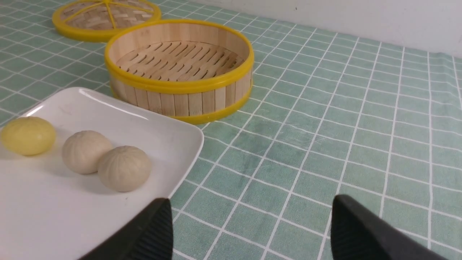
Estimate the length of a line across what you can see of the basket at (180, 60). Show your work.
True span ≈ 20.6 cm
Opposite edges: (106, 65), (251, 76)
Span in pixels = √((251 − 106)² + (76 − 65)²) = 145 px
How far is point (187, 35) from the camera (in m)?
0.603
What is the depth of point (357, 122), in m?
0.485
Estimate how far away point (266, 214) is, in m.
0.348
